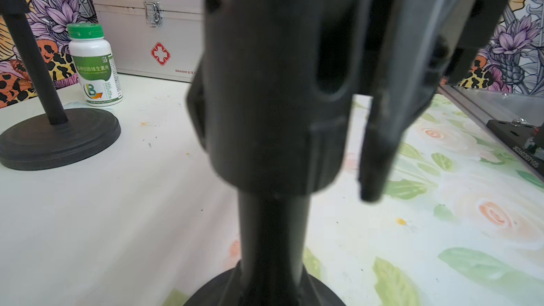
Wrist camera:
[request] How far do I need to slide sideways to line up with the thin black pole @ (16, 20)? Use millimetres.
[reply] Best guess: 239mm to the left.
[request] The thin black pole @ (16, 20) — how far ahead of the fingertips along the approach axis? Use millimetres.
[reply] Looks like 182mm.
